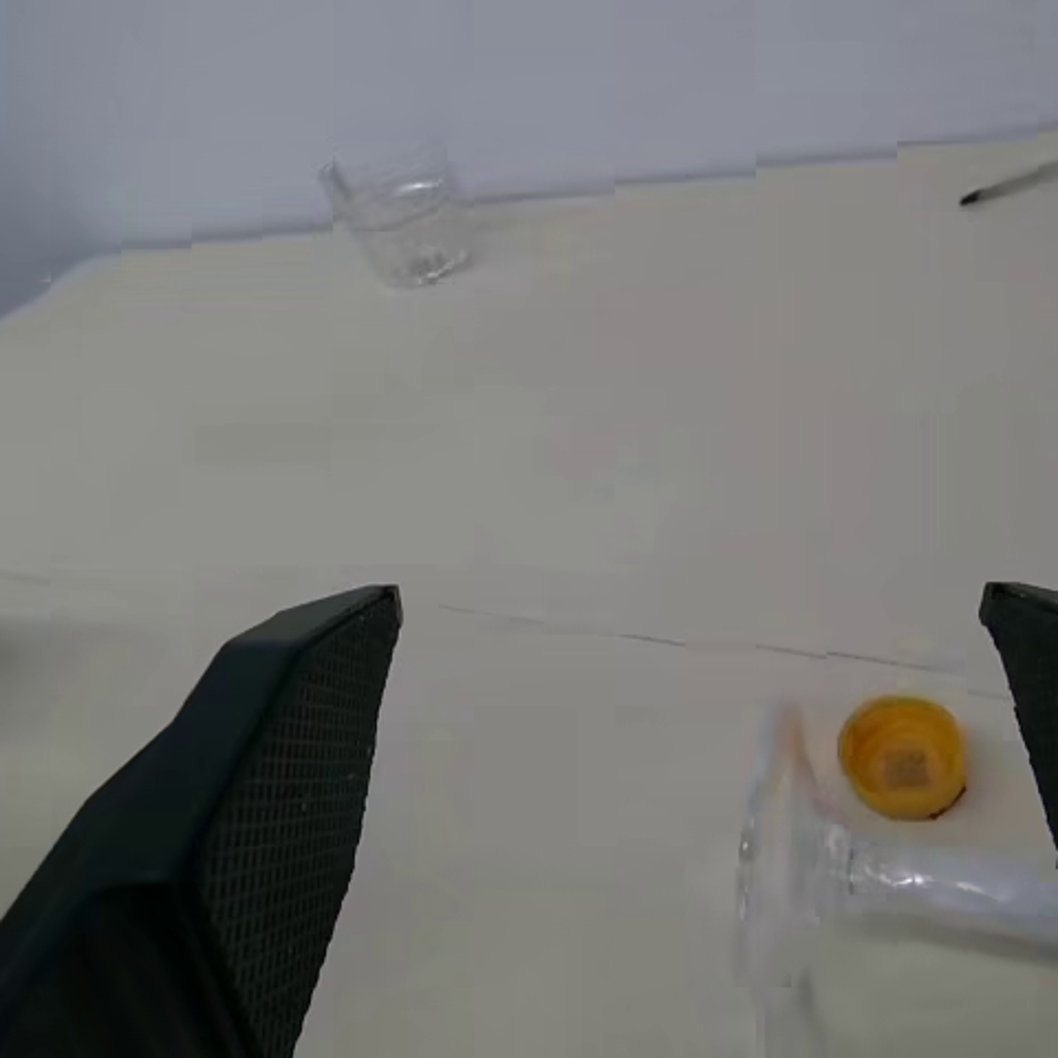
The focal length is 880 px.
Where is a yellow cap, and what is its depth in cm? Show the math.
Pixel: (902, 743)
Endpoints: (840, 757), (964, 757)
Apparent span = 964 − 840 = 124 px
Physical span ≈ 3.0 cm
Distance from the camera = focal length × physical span / apparent span = 880 × 3.0 / 124 = 21.3 cm
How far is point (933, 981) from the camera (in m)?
0.193
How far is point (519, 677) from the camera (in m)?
0.293
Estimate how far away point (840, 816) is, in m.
0.227
